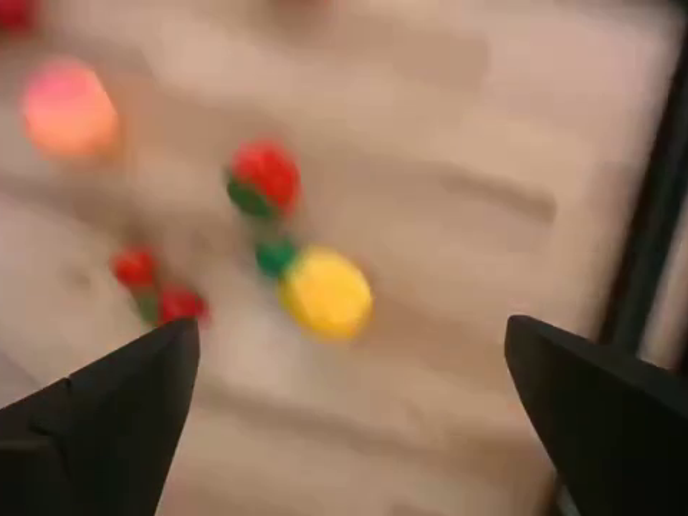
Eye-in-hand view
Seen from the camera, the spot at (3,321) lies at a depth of 29.7cm.
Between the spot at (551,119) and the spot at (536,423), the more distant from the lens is the spot at (551,119).
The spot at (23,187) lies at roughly 29.5cm from the camera.
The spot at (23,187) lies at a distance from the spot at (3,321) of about 9.0cm.
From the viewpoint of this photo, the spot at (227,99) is 29.9cm away.
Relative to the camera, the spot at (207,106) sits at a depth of 29.9cm.
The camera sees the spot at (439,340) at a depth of 30.6cm.
